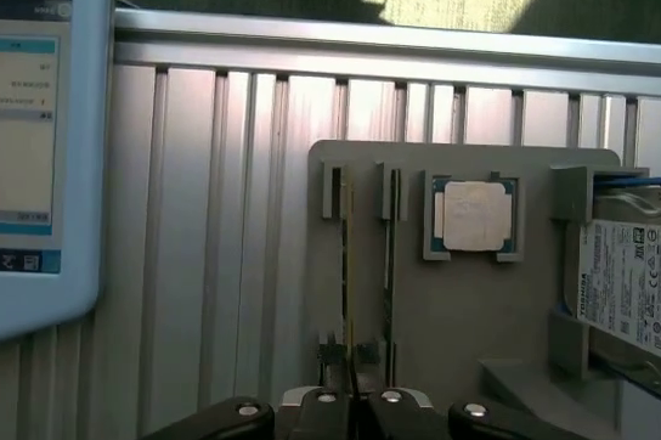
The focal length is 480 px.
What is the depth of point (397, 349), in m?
0.304
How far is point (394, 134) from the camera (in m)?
0.320
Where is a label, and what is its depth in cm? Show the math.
Location: (623, 298)
Opposite edges: (621, 338), (631, 224)
Span in pixels = √((631 - 621)² + (338 - 224)²) = 114 px
True span ≈ 6.2 cm
Depth = focal length × true span / span in pixels = 480 × 6.2 / 114 = 26.1 cm
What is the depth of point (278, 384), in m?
0.314
